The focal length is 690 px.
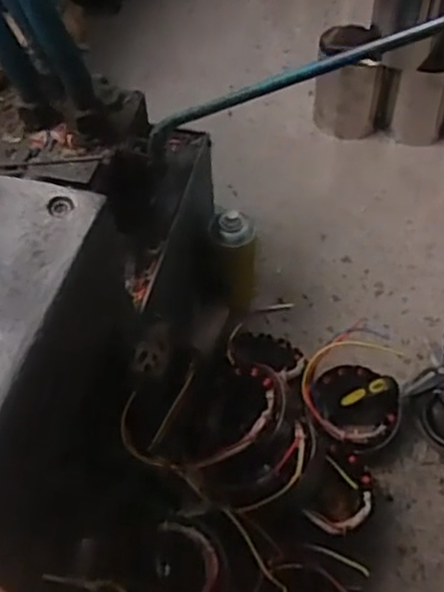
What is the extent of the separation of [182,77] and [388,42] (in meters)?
0.960

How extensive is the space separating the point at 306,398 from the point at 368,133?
22.22 inches

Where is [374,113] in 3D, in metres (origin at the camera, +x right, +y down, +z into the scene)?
(0.271, -0.324, 1.183)

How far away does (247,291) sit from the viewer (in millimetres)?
1003

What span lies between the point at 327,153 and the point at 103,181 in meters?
0.602

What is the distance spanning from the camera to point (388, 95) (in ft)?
3.750

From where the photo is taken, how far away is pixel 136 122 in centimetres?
73.6

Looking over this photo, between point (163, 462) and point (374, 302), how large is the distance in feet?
1.373

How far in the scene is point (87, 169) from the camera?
2.187 ft

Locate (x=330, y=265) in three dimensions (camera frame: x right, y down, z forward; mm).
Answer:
(168, -49, 1050)

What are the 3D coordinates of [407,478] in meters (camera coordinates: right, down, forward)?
(0.229, 0.220, 0.857)

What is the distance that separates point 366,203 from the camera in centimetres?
111.9

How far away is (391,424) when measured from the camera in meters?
0.858

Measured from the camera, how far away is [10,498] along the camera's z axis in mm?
741

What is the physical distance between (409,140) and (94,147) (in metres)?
0.728

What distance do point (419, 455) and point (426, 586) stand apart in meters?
0.150

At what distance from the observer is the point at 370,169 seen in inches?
45.43

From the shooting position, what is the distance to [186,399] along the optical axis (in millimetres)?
831
